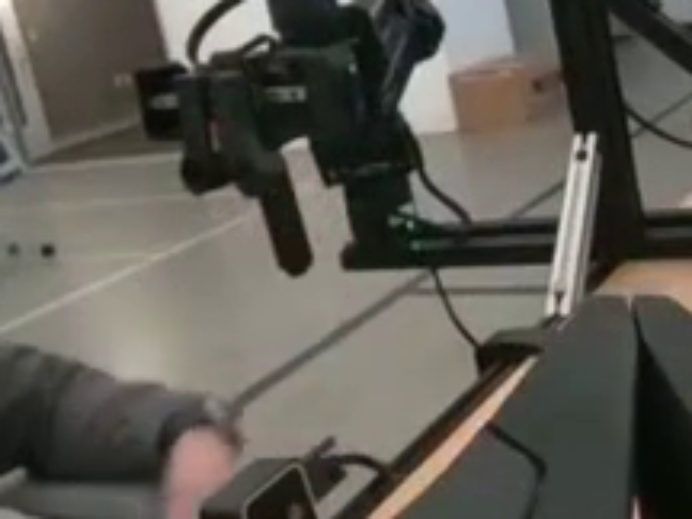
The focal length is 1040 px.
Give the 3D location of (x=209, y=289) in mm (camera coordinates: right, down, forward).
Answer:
(-424, 91, 3584)

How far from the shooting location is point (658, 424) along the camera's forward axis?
0.085 meters

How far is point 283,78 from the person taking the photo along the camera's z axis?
3.032 feet

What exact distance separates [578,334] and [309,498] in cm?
42.8

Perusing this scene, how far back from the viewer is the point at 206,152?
0.923 meters

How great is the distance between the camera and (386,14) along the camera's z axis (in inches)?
36.72

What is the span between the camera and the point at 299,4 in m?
0.915

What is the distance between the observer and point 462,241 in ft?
2.974

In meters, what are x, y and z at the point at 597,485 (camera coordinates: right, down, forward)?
(0.016, 0.014, 0.066)

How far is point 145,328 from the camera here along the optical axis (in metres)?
3.385

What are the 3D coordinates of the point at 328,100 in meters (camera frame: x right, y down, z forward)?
(-0.012, -0.137, 0.910)

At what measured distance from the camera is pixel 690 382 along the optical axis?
82 millimetres

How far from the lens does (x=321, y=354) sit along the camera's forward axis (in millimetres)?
2846
